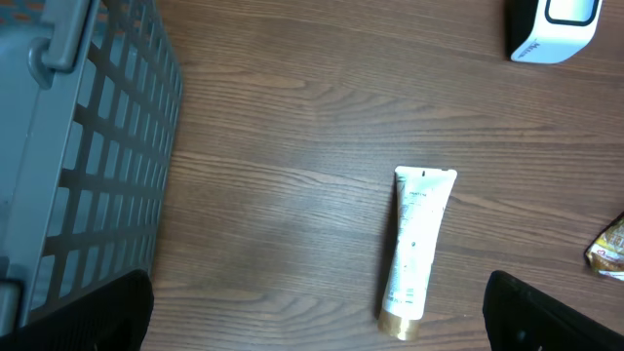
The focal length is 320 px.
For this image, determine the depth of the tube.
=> about 40.0 centimeters
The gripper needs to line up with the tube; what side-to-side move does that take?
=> 13.9 centimeters right
